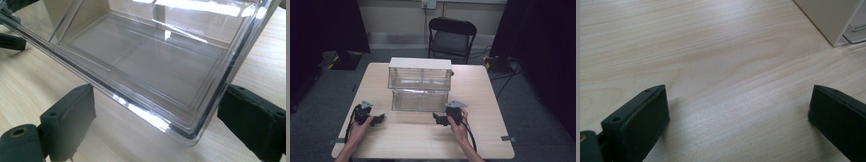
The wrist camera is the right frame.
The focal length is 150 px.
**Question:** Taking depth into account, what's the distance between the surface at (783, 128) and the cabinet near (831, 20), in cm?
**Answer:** 12.8 cm

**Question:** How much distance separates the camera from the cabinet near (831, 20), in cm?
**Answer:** 15.6 cm

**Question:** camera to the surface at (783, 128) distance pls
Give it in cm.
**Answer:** 12.1 cm

